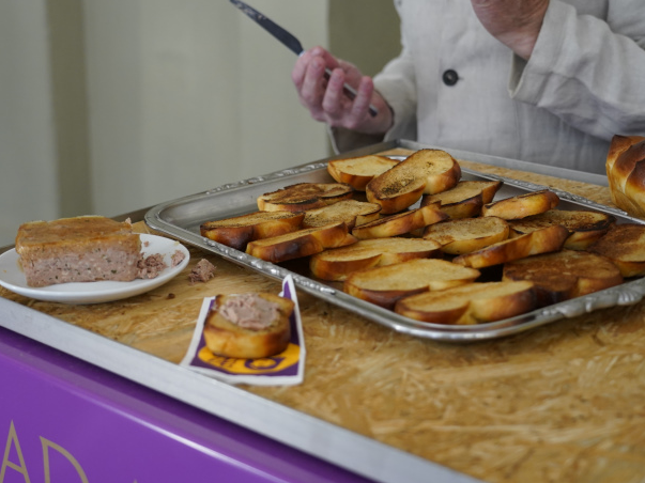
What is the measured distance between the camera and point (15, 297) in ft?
3.13

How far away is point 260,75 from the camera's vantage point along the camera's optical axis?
296 centimetres

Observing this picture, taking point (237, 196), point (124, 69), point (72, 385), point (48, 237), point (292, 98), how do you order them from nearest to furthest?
point (72, 385)
point (48, 237)
point (237, 196)
point (292, 98)
point (124, 69)

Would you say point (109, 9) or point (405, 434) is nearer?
point (405, 434)

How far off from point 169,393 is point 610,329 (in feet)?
1.53

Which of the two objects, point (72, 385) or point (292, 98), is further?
point (292, 98)

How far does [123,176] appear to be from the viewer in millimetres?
3619

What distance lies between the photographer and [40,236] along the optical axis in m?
0.96

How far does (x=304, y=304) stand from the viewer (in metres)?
0.95

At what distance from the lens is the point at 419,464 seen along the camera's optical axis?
617 mm

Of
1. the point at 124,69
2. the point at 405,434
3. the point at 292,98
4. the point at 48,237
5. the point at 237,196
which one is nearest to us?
the point at 405,434

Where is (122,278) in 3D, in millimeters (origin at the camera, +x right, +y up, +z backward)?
(-238, -44, -957)

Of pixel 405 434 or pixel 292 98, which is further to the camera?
pixel 292 98

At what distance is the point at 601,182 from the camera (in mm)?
1443

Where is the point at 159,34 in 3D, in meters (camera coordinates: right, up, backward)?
(-0.66, 0.85, -3.29)

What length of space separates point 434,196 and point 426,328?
1.62 feet

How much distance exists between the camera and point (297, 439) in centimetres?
68

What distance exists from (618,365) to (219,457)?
39cm

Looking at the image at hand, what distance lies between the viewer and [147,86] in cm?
339

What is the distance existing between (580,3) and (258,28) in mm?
1507

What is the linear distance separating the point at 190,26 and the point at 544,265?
252cm

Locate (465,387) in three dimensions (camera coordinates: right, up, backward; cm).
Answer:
(13, -13, -76)

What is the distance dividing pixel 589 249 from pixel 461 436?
44cm
